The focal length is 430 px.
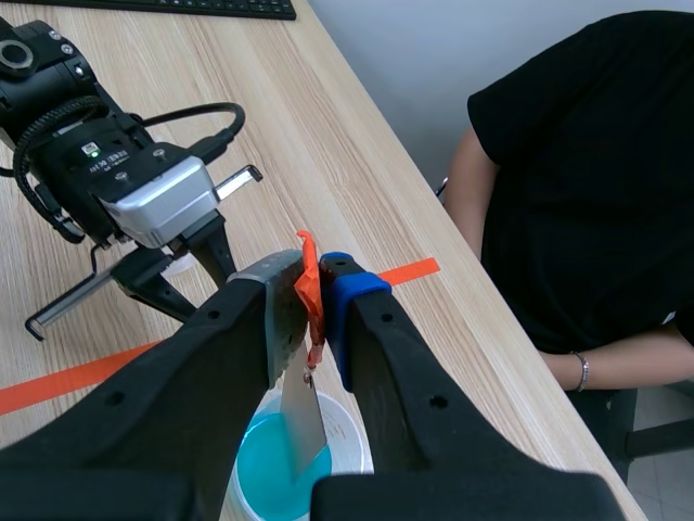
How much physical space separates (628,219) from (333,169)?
41.9 cm

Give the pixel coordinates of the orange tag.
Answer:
(306, 257)

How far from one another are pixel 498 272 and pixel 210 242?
56.1 centimetres

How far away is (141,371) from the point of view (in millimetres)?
68

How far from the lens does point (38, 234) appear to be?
1.307ft

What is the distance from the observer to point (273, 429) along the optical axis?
0.35 m

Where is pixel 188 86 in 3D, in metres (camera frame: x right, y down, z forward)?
(-0.219, -0.228, 0.559)

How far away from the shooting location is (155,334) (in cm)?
38.5

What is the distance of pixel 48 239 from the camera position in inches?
15.70

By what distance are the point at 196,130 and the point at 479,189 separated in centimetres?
46.3

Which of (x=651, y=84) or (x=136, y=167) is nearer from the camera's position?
(x=136, y=167)

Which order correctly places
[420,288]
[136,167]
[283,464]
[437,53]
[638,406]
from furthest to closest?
[638,406] → [437,53] → [420,288] → [283,464] → [136,167]

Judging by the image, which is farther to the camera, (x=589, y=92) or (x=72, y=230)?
(x=589, y=92)

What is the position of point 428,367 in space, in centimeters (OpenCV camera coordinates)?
(1.3, 1.9, 7.3)

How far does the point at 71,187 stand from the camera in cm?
23.2

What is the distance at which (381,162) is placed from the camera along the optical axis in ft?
1.96

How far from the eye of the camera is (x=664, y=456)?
4.623ft

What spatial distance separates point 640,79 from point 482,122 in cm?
22.8
